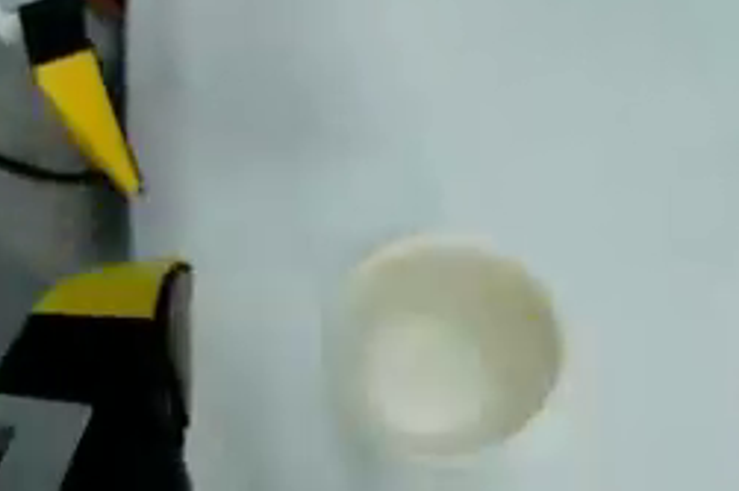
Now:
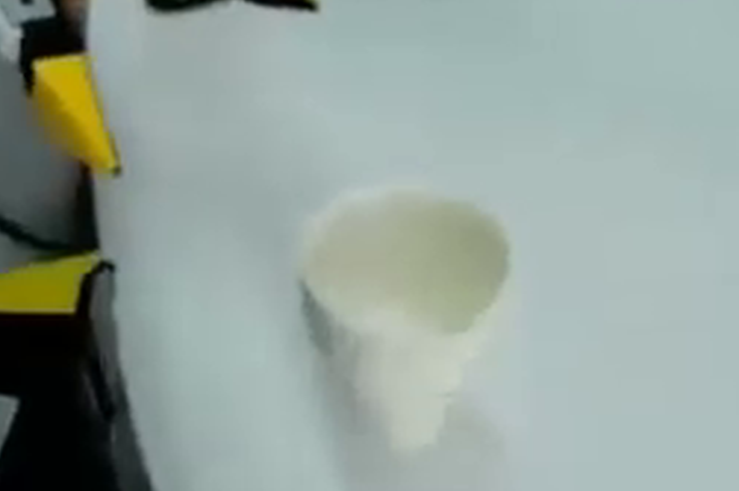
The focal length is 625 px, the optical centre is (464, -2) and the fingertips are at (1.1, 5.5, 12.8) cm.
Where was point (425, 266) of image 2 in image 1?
[463, 337]
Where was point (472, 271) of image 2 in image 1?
[516, 347]
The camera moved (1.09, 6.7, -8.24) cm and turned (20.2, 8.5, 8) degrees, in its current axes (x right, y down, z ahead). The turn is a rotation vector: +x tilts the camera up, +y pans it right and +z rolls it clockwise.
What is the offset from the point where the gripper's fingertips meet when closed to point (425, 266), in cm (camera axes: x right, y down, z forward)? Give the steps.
Match in image 1: (463, 337)
Lens distortion: significant, but it mostly cancels in the depth
Without the rotation = (463, 337) rotated by (-20.2, -8.5, -8) degrees = (436, 715)
Parallax in y = 715 - 266 = 449 px
Pixels from centre = 715 - (-2) = 717 px
Depth = (focal length · move down - pixels from centre · move ahead) / parallax = (625 · 6.7 - 717 · (-8.24)) / 449 = (4187.5 - (-5908.08)) / 449 = 10095.58 / 449 = 22.5 cm
Right of the camera ≈ -1.5 cm
Down from the camera ≈ 10.3 cm
From the fingertips = (right, down, depth) - fingertips = (-1.5, 10.3, 22.5) - (1.1, 5.5, 12.8) = (-2.6, 4.8, 9.7) cm
Between the fingers? no
